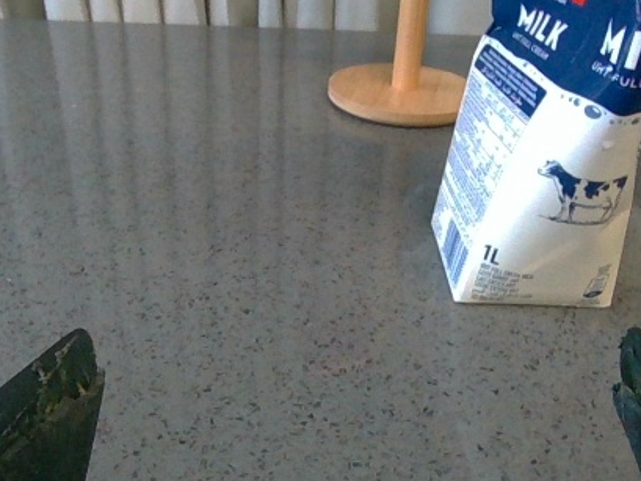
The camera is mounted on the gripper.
### I'd like the distance from the camera to the milk at <558, 88>.
A) 16.9 centimeters
B) 24.0 centimeters
B) 24.0 centimeters

### I'd like the distance from the camera to point <267, 85>.
A) 56.1 centimeters
B) 95.7 centimeters
A) 56.1 centimeters

### I'd like the distance from the camera to point <235, 437>.
A) 41.5 centimeters
B) 12.0 centimeters
C) 22.4 centimeters
C) 22.4 centimeters

### I'd like the distance from the camera to point <384, 284>.
A) 55.1 centimeters
B) 31.0 centimeters
B) 31.0 centimeters

### I'd like the distance from the camera to point <80, 52>.
A) 126.1 centimeters
B) 29.9 centimeters
C) 258.9 centimeters
D) 61.5 centimeters
D) 61.5 centimeters

### I'd like the distance from the camera to point <372, 234>.
A) 76.0 centimeters
B) 34.9 centimeters
C) 16.0 centimeters
D) 165.6 centimeters
B) 34.9 centimeters

### For this image, determine the depth of point <478, 398>.
A) 35.3 centimeters
B) 17.6 centimeters
C) 24.9 centimeters
D) 12.5 centimeters
C) 24.9 centimeters

### What's the distance to point <185, 132> from the camera position?
A) 45.8 centimeters
B) 20.9 centimeters
A) 45.8 centimeters

